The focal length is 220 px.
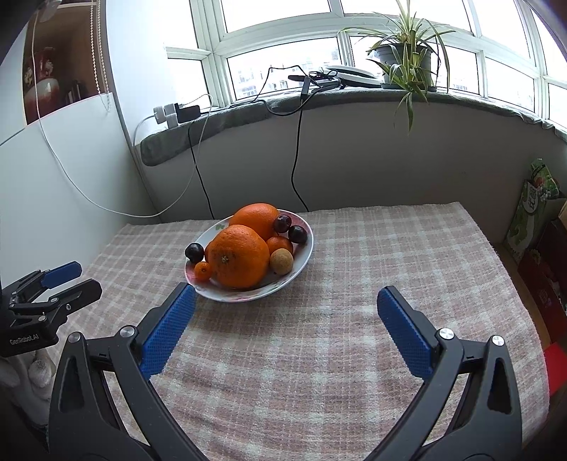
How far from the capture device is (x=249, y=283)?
23.5cm

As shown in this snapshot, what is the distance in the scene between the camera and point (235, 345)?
199 millimetres

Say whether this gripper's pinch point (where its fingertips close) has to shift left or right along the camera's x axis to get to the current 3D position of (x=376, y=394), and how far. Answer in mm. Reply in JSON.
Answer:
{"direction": "right", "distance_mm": 76}

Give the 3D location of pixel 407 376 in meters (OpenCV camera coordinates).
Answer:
(0.107, 0.133, 0.134)

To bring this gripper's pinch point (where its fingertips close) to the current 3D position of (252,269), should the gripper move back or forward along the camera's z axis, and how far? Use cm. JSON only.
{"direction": "forward", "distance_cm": 10.0}

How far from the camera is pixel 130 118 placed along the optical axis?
490 millimetres

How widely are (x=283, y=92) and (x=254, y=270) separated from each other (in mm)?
1093

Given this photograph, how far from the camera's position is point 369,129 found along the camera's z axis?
396 mm

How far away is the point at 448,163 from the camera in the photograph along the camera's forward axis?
1.277 feet

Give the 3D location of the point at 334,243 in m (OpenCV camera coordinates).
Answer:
(0.071, 0.027, 0.308)

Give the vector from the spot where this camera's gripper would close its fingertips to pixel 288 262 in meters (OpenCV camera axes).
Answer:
(0.002, 0.006, 0.109)

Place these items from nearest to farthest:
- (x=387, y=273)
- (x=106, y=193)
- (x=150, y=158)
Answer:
(x=387, y=273) → (x=106, y=193) → (x=150, y=158)

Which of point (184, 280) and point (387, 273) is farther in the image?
point (184, 280)

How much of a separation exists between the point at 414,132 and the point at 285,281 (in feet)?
1.324

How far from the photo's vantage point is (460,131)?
34.1cm

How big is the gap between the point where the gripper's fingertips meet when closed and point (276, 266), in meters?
0.109

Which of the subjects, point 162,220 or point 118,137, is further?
point 162,220

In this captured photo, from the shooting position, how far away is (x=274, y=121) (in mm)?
422

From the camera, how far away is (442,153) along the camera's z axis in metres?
0.381

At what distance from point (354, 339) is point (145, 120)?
0.778 m

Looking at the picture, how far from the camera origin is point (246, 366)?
0.583 feet

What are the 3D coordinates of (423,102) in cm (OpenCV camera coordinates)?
(28.9, -25.3, 33.5)

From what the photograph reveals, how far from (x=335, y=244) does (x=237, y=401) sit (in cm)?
23.7

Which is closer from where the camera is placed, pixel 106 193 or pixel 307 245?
pixel 307 245

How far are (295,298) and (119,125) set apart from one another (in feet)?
2.215

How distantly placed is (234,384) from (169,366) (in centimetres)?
8.3

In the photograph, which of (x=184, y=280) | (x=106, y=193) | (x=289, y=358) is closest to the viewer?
(x=289, y=358)
